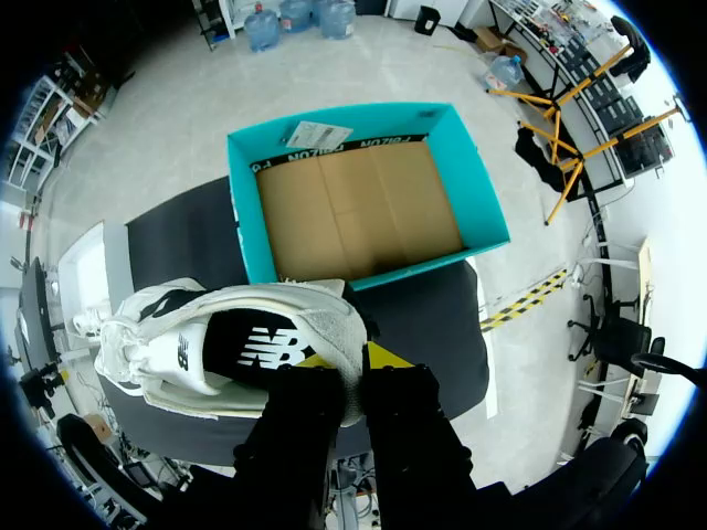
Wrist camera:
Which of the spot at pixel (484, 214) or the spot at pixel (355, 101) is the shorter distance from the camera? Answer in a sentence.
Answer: From the camera's viewpoint, the closer of the spot at pixel (484, 214) and the spot at pixel (355, 101) is the spot at pixel (484, 214).
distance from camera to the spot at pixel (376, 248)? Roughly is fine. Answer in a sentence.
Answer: The distance from the camera to the spot at pixel (376, 248) is 0.5 m.
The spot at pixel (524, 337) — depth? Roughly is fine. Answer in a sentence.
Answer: From where the picture was taken, the spot at pixel (524, 337) is about 1.3 m away.
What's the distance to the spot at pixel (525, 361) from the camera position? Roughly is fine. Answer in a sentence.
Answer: The distance from the camera to the spot at pixel (525, 361) comes out to 1.3 m.
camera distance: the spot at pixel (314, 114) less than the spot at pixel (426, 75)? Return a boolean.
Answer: true
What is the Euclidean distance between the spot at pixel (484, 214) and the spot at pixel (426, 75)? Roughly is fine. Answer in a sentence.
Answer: distance from the spot at pixel (484, 214) to the spot at pixel (426, 75) is roughly 1.8 m
